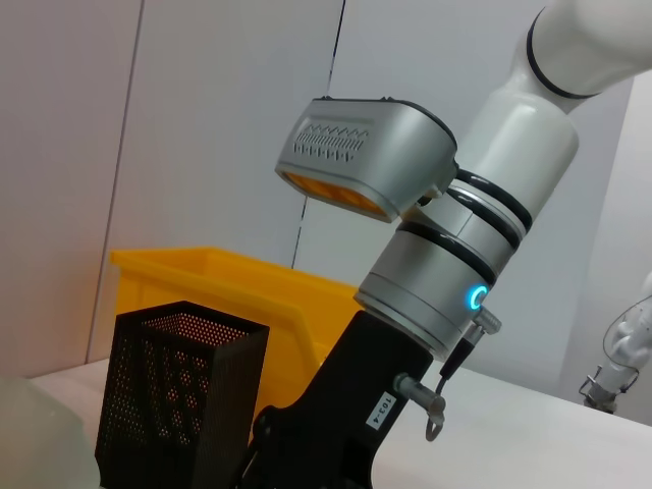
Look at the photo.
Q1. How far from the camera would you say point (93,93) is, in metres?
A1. 0.520 metres.

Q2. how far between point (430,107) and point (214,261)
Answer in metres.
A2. 0.412 metres.

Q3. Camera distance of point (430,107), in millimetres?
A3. 868 millimetres.

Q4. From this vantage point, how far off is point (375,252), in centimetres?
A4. 90.3 centimetres.

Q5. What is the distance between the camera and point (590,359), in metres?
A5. 2.347 metres.

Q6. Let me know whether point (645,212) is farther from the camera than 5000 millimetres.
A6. No.

